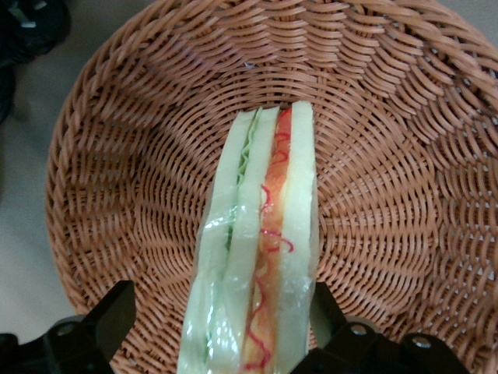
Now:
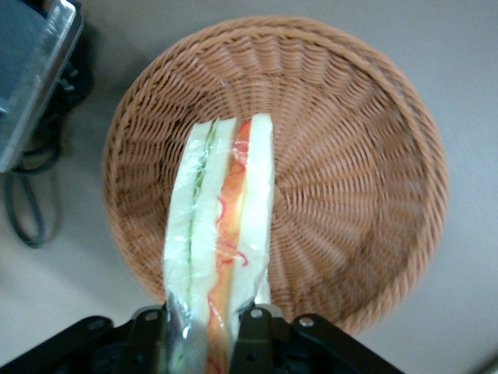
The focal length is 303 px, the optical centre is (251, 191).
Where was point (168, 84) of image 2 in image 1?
[166, 47]
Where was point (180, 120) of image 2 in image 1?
[177, 104]
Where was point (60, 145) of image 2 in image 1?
[13, 102]
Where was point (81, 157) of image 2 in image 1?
[37, 125]
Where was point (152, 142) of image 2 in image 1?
[130, 126]
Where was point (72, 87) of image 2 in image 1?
[34, 25]
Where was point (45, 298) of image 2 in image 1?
out of view
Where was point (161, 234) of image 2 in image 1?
[120, 252]
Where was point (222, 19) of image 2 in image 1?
out of view
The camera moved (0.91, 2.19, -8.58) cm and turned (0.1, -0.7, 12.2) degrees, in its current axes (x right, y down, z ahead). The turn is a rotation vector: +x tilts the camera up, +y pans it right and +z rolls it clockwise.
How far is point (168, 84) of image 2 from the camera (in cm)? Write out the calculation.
Match in image 1: (166, 47)
Lens distortion: small
With the camera's turn undone = (166, 47) rotated by (-0.1, 0.7, -12.2) degrees = (142, 69)
Shift in x = 142 - 168 = -26 px
Pixels from centre = 142 - 251 = -109 px
Depth = (focal length * move right - pixels from centre * move ahead) / shift = (303 * 0.91 - (-109) * (-8.58)) / (-26) = (275.73 - 935.22) / (-26) = -659.49 / (-26) = 25.4 cm
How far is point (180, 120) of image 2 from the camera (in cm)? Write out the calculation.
Match in image 1: (177, 104)
Lens distortion: small
With the camera's turn undone = (177, 104) rotated by (-0.1, 0.7, -12.2) degrees = (164, 122)
Shift in x = 164 - 180 = -16 px
Pixels from centre = 164 - 251 = -87 px
Depth = (focal length * move right - pixels from centre * move ahead) / shift = (303 * 0.91 - (-87) * (-8.58)) / (-16) = (275.73 - 746.46) / (-16) = -470.73 / (-16) = 29.4 cm
